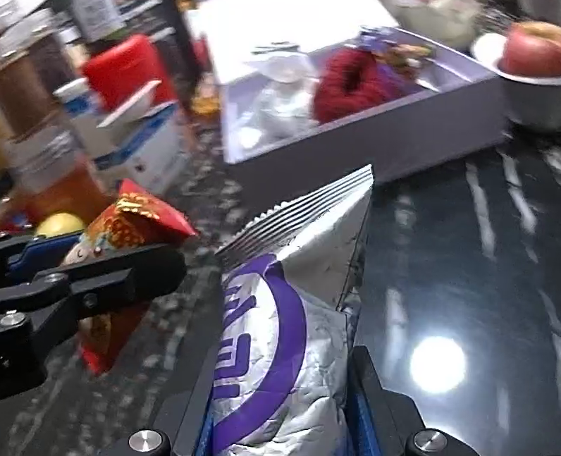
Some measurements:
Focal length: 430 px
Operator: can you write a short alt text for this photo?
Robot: a robot gripper holds a shiny packet above a dark, cluttered countertop.
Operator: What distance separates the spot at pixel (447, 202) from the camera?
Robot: 11.2 inches
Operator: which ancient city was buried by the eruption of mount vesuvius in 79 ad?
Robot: pompeii
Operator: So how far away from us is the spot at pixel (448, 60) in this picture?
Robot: 14.6 inches
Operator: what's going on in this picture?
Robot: black gripper fingers are around a silver and purple foil packet, with a red packet on the left and an open box and other clutter behind on a glossy dark counter.
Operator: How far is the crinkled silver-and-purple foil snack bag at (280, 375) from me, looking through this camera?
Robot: 3.4 inches
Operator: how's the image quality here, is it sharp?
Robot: it's a bit soft and grainy, with the background blurred and a bright glare spot on the dark surface.
